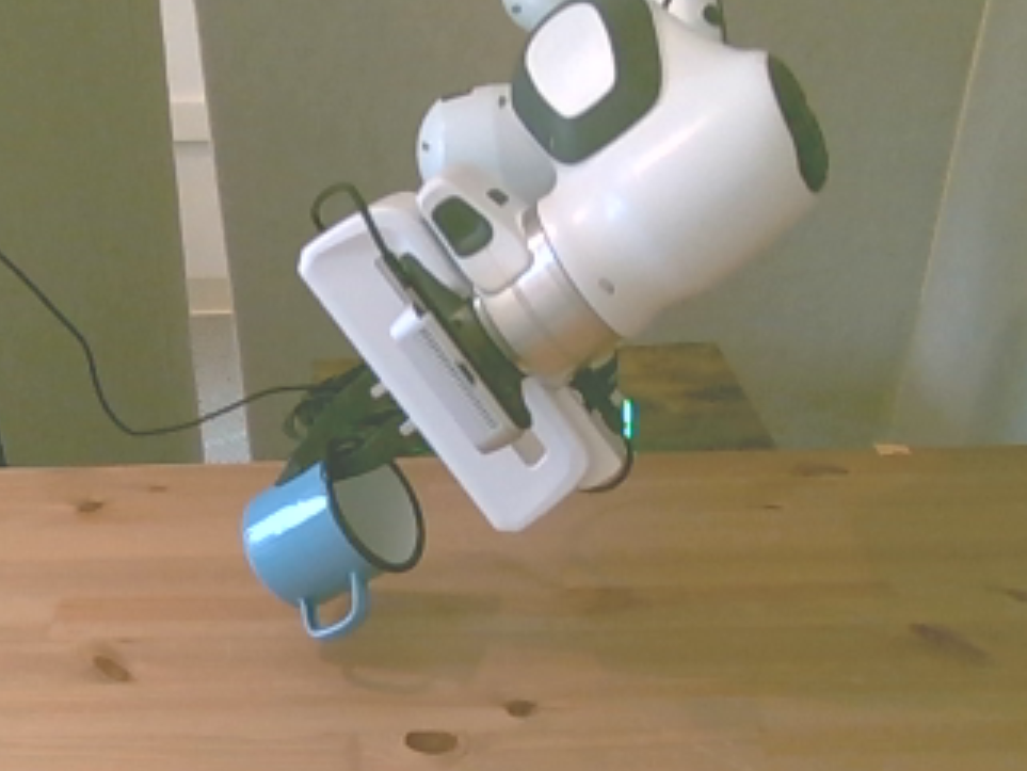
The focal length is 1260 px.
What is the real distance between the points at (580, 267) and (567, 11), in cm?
13.8
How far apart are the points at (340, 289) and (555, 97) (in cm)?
14.6
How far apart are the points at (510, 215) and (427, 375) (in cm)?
9.4
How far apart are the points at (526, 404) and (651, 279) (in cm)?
9.7
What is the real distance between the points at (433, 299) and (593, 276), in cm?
9.2
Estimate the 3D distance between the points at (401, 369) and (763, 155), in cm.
21.3
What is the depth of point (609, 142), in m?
0.615
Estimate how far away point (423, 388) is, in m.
0.687
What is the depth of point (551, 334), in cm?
63.2
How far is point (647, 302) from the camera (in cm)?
62.8
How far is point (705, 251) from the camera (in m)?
0.602
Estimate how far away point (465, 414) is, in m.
0.687
